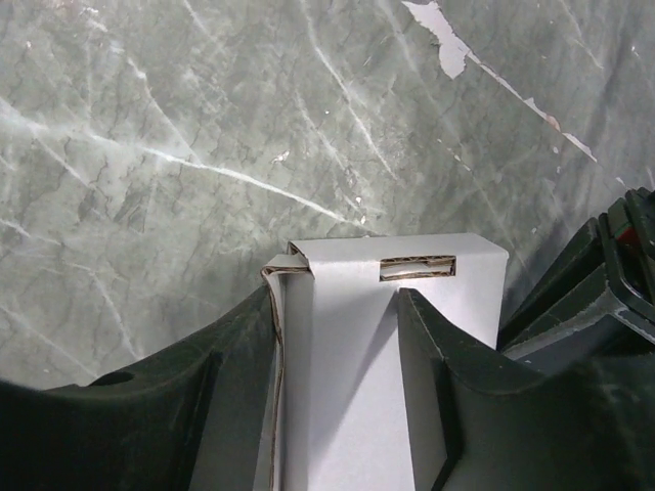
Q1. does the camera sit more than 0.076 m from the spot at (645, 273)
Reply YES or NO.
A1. YES

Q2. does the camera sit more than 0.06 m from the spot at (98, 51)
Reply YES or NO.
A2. YES

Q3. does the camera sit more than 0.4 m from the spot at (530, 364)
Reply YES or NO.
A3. NO

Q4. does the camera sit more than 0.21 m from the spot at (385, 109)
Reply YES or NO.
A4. NO

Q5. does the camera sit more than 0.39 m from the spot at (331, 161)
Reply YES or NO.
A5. NO

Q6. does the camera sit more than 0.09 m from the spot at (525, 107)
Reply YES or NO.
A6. YES

